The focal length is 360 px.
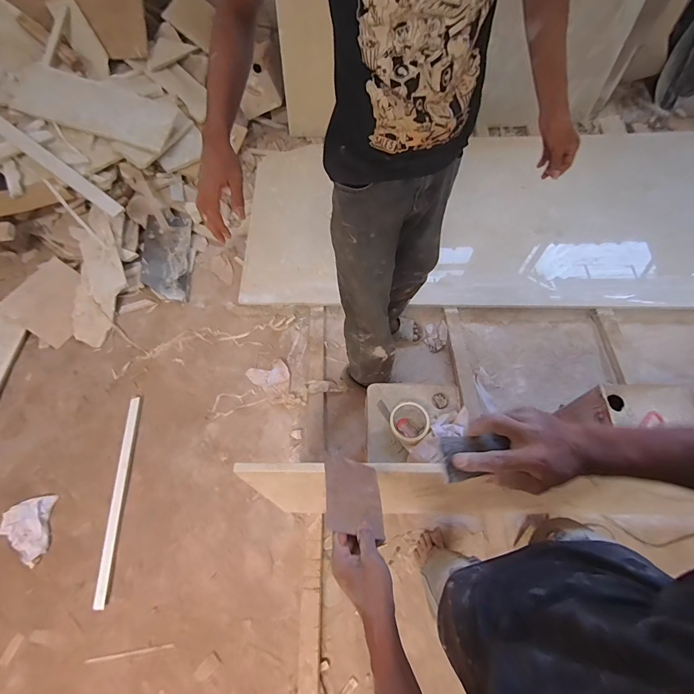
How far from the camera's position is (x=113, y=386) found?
1.414 meters

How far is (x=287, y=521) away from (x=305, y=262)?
105.7cm

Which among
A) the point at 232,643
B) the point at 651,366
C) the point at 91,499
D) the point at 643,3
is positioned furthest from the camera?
the point at 643,3

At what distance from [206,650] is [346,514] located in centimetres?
99.1

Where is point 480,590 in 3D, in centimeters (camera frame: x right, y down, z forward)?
(20.3, 37.2, 55.4)

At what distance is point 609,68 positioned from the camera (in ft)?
6.116

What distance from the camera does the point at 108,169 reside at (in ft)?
5.196

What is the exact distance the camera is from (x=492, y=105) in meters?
1.889

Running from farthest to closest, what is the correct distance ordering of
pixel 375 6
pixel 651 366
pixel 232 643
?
pixel 651 366 > pixel 232 643 > pixel 375 6

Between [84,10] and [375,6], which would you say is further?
[84,10]

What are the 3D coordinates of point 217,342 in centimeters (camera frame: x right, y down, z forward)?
(-54.7, -2.1, 152.9)

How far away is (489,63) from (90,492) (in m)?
2.511

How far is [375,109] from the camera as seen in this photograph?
24.86 inches

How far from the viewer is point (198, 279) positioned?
163.5 cm

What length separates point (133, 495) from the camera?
1266 mm

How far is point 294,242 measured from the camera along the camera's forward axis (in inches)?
66.49

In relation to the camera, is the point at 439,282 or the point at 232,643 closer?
the point at 232,643

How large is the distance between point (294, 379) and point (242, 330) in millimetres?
332

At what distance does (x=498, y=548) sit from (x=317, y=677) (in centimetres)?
67.0

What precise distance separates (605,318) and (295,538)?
147.6 cm

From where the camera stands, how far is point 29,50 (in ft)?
5.487

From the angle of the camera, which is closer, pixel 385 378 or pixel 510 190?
pixel 385 378

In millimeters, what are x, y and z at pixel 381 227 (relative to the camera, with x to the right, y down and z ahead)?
(75, -263, 800)
